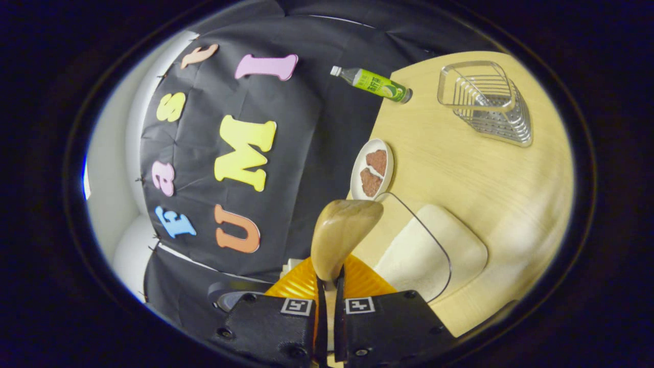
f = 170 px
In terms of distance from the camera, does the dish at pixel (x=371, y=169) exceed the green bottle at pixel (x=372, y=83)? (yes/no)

Yes

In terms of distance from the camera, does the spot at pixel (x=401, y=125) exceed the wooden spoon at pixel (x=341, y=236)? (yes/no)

Yes

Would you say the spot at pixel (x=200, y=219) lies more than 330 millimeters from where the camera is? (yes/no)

Yes

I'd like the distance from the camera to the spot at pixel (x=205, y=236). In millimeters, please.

736 millimeters

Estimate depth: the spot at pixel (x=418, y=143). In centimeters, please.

31 centimeters

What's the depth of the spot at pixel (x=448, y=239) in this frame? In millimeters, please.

172 millimeters

